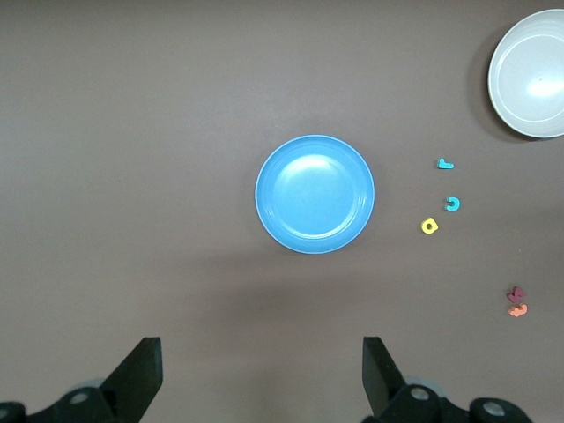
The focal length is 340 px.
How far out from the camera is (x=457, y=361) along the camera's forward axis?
0.631 metres

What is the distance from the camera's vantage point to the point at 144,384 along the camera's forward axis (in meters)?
0.131

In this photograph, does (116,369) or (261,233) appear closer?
(116,369)

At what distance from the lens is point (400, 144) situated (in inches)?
22.92

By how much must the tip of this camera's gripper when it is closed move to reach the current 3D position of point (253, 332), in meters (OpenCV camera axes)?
(-0.046, 0.150, 0.452)

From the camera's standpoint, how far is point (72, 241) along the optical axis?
0.592 m

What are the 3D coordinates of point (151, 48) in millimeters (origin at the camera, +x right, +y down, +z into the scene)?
(-219, -275, 556)

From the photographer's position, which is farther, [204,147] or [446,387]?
[446,387]

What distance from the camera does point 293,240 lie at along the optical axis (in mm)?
583

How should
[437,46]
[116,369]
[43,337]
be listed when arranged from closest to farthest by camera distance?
[116,369] → [437,46] → [43,337]

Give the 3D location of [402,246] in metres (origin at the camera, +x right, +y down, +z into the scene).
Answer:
(0.208, 0.055, 0.603)

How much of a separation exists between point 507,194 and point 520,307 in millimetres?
210

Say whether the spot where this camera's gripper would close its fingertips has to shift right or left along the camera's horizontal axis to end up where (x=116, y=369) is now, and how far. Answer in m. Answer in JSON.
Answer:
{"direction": "left", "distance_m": 0.049}

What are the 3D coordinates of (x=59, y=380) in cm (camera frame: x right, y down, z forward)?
(-41.4, 30.3, 62.2)

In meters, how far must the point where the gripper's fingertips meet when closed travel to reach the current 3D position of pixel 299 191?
0.433

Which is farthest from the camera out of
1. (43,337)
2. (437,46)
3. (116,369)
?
(43,337)

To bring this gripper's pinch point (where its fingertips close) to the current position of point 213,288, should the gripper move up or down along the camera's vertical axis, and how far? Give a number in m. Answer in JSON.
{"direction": "down", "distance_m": 0.068}

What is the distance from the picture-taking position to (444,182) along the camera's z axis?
59.1cm

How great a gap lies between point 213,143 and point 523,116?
20.91 inches

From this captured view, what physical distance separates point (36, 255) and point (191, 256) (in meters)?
0.273

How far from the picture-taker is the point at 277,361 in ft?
2.046

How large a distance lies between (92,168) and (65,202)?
76mm

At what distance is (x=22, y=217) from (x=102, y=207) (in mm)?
141

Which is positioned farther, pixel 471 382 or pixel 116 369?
pixel 471 382

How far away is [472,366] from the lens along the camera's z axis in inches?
24.88

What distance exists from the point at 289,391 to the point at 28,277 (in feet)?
1.679

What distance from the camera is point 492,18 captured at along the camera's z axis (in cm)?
55.8
